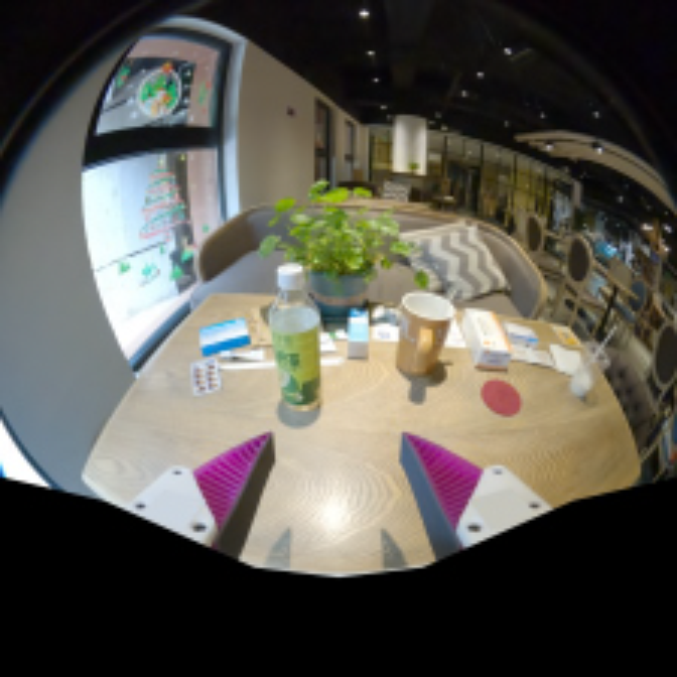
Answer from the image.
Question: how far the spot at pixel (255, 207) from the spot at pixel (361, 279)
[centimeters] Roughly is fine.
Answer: The distance is about 130 cm.

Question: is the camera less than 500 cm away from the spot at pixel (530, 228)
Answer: Yes

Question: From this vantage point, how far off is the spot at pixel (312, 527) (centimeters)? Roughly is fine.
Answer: 25 cm, roughly.

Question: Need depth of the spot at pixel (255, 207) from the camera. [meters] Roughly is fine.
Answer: I'd estimate 1.46 m.

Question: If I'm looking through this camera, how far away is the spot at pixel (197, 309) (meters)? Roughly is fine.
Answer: 0.64 m, roughly.

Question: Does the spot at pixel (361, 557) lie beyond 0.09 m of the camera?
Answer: Yes

